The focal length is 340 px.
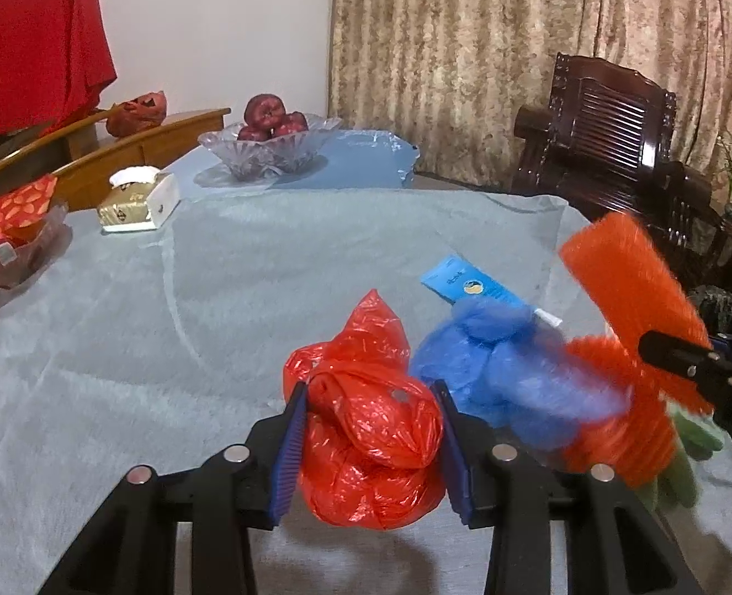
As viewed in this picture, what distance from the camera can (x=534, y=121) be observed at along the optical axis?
1.00 meters

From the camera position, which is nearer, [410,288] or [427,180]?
[410,288]

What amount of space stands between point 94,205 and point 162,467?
3.646ft

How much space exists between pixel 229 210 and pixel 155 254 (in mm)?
125

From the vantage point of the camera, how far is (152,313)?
0.27m

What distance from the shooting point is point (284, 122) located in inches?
21.23

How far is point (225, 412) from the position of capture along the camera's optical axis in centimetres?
19.8

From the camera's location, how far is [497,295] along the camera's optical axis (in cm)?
27.9

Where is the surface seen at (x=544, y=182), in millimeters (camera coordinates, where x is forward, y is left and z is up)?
(1104, -677, 439)

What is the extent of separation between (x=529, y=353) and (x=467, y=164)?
6.912ft

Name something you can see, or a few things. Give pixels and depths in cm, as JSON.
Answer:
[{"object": "dark wooden chair", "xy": [606, 129], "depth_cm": 122.6}, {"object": "tissue box", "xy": [137, 198], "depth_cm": 38.2}, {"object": "grey tablecloth", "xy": [203, 312], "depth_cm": 27.3}, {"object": "crumpled red plastic bag", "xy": [369, 439], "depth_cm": 8.9}]

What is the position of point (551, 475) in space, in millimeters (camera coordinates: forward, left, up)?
(67, -46, -44)

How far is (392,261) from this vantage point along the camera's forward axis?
337 millimetres

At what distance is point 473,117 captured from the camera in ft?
5.93

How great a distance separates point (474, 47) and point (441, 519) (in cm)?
222.2

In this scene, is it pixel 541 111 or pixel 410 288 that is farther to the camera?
pixel 541 111

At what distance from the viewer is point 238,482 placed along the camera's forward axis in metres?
0.07

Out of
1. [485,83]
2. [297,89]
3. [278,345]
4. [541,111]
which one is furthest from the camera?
[297,89]
